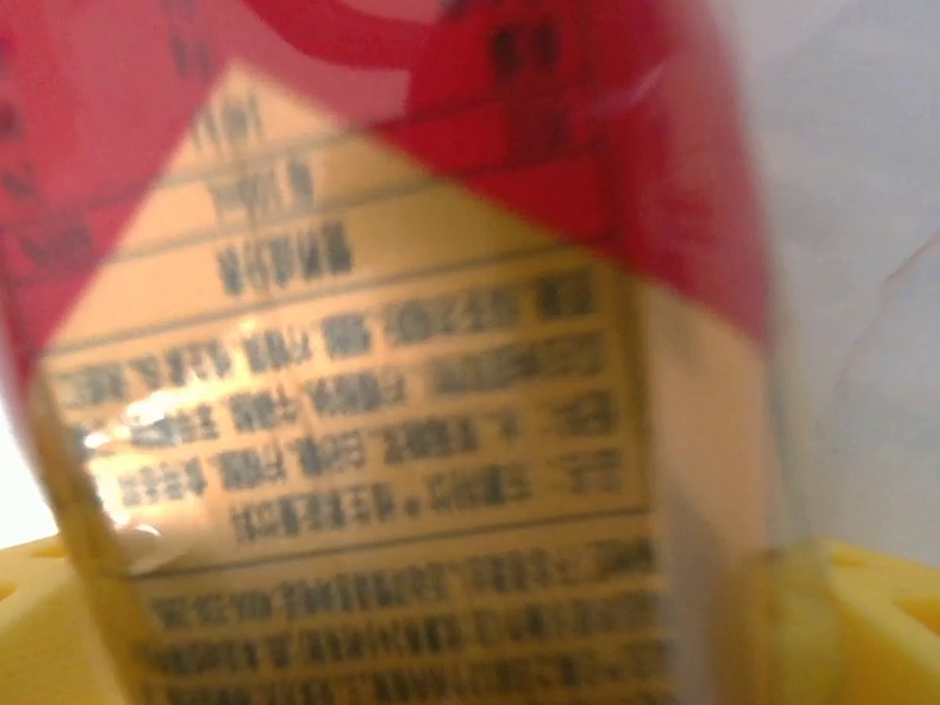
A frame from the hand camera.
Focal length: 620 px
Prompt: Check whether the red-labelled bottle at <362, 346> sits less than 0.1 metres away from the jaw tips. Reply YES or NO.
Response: YES

